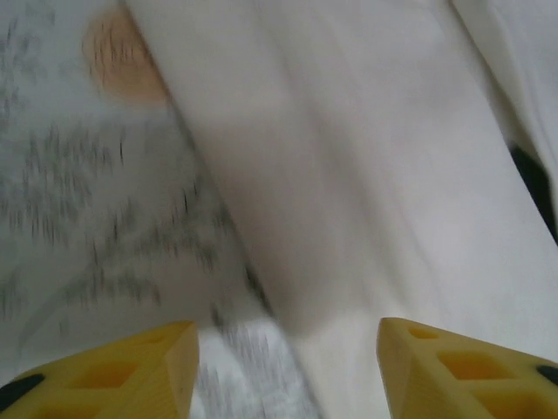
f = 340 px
How far does pixel (42, 127) sit from pixel (470, 283), in millimetres? Answer: Just about 183 millimeters.
distance camera pixel (42, 127)
Answer in millimetres. Answer: 121 millimeters from the camera.
what depth is pixel (214, 234) at
Answer in millimetres. Answer: Roughly 132 millimeters from the viewpoint.
Of the two, pixel (418, 202) and pixel (77, 84), which is closest to the camera? Answer: That would be pixel (77, 84).
Depth reading at pixel (289, 402), in millimetres? Answer: 135 millimeters from the camera.
If you measured straight from pixel (214, 234) to pixel (418, 202) with a ruler, what would you get, in millimetres? Answer: Just about 88 millimeters.
How far off is pixel (289, 402) from pixel (305, 154), in millimetres? Answer: My estimate is 100 millimeters.
